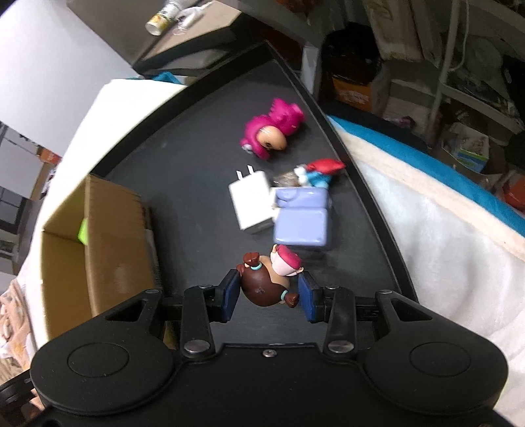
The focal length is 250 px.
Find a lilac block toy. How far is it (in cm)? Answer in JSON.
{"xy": [302, 223], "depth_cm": 16.4}
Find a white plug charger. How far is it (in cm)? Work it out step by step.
Pixel: (251, 205)
Opposite edges: (245, 176), (260, 230)
Apparent span = √((260 − 245)² + (230 − 176)²) = 56 px
Physical span ≈ 4.9 cm
Depth = focal length × physical span / apparent span = 250 × 4.9 / 56 = 21.9 cm
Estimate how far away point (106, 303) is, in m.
0.155
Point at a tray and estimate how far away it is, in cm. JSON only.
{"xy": [183, 171], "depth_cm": 26.4}
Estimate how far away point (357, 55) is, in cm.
46.1
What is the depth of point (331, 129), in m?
0.187
